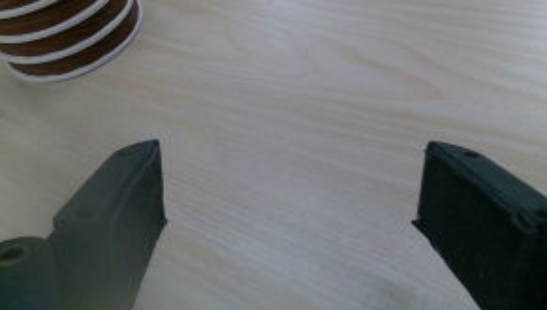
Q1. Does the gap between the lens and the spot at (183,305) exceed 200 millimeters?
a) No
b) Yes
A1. a)

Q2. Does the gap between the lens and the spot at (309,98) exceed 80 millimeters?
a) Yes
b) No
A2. a)

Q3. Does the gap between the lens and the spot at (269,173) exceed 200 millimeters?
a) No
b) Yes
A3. a)

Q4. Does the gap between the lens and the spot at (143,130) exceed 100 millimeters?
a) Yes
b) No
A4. a)

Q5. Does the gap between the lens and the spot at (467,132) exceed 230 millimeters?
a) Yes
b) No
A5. b)

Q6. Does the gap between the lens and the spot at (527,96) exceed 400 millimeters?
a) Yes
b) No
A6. b)

